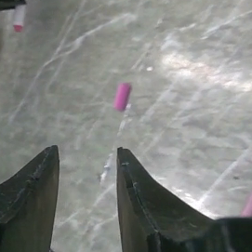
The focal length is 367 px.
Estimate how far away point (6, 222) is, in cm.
7.4
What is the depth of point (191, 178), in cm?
36.4
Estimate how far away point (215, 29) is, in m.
0.372
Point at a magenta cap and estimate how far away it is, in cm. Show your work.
Position in the image: (122, 96)
Opposite edges: (118, 111), (125, 83)
Size in the image = √((125 - 118)² + (111 - 83)²) = 29 px
Real size ≈ 3.3 cm
Distance = focal length · real size / size in the image = 367 · 3.3 / 29 = 41.8 cm
